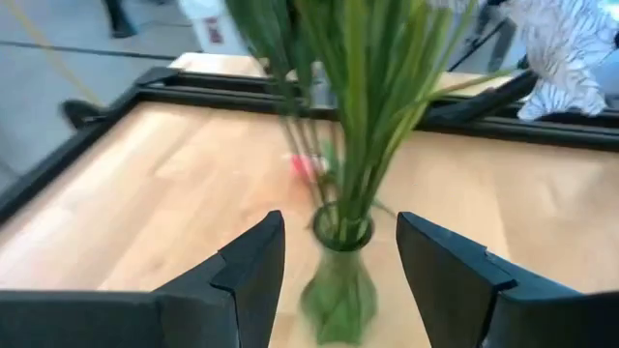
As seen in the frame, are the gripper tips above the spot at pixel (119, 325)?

yes

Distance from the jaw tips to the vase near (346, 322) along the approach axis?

9.7 cm

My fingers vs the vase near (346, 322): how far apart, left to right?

right: 1.7 cm

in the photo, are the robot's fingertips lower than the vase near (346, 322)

no

